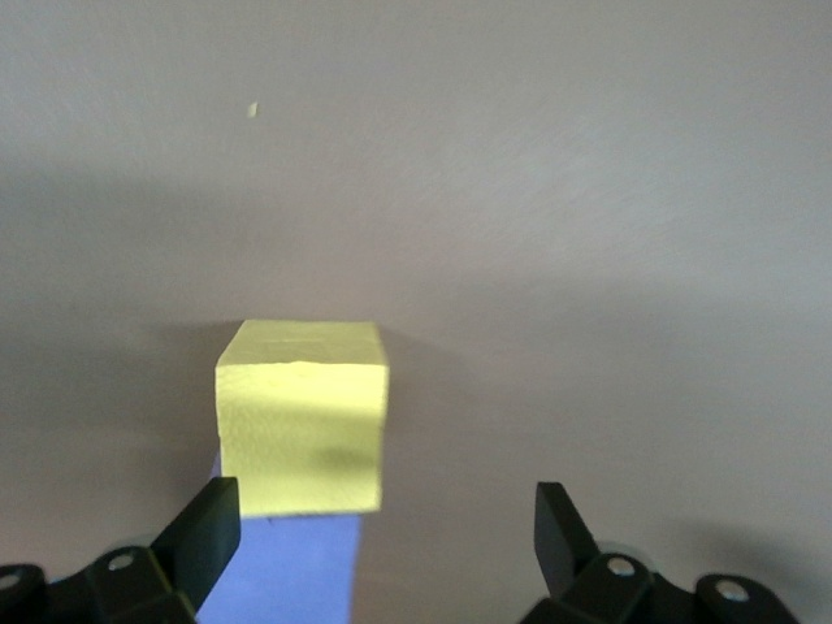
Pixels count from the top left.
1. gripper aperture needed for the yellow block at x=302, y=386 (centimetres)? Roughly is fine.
~6 cm
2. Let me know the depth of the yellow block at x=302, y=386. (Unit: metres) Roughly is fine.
~0.18 m
